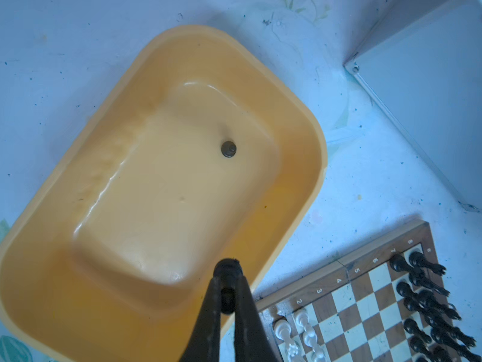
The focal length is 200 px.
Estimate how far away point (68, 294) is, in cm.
17.6
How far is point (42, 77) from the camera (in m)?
0.18
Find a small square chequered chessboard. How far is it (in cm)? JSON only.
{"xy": [357, 311], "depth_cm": 23.7}
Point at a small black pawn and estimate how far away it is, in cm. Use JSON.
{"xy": [417, 259], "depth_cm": 23.7}
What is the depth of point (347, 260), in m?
0.24
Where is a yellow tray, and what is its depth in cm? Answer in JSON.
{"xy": [144, 206], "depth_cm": 20.3}
